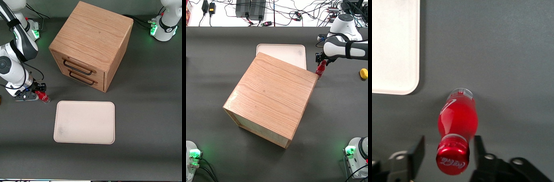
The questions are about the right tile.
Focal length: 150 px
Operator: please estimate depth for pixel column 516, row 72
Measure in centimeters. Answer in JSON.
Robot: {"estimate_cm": 29.2}
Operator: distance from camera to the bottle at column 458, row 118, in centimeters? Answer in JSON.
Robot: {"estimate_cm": 17.1}
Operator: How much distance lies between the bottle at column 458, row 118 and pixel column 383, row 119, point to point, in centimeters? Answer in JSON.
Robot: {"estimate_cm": 20.8}
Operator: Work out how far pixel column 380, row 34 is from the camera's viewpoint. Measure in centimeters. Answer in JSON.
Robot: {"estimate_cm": 27.6}
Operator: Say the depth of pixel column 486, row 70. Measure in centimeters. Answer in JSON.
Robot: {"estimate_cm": 29.1}
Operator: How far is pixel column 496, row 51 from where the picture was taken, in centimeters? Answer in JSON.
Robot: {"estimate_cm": 28.5}
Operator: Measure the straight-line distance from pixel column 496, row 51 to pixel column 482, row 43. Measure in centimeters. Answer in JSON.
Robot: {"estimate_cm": 3.0}
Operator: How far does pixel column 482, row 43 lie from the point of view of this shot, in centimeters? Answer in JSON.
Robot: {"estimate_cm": 28.2}
